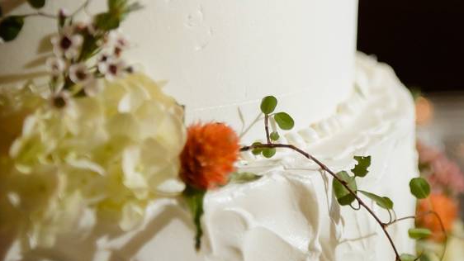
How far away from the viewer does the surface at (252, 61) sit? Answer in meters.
0.502
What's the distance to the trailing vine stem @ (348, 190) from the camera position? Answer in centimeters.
50.6
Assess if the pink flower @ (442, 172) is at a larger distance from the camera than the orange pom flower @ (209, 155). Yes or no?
Yes
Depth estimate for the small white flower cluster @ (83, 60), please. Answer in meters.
0.463
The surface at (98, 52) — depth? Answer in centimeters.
46.6
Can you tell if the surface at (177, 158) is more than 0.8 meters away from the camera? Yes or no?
No
